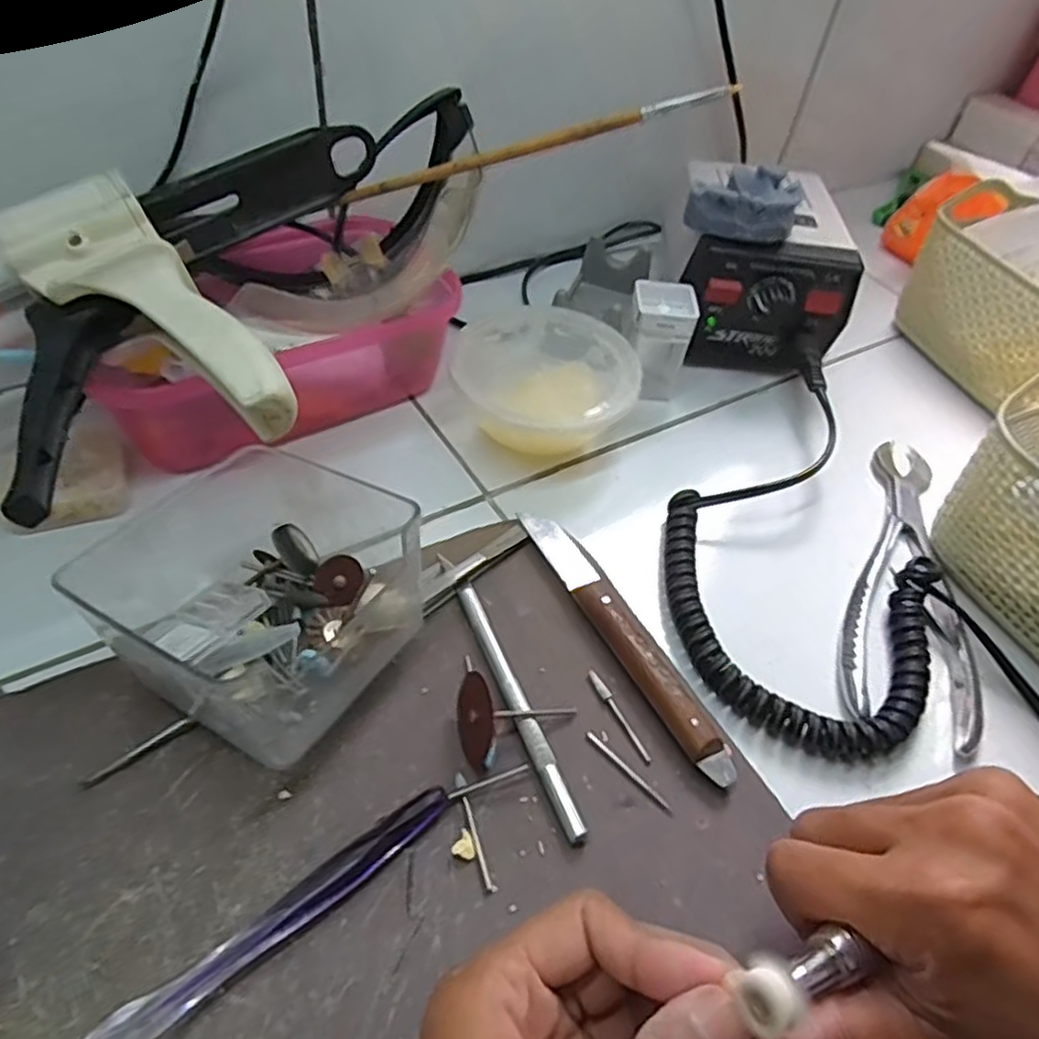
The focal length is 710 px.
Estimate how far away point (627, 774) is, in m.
0.28
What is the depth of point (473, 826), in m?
0.26
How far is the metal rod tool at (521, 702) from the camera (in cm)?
29.4
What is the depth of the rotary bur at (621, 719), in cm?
29.6
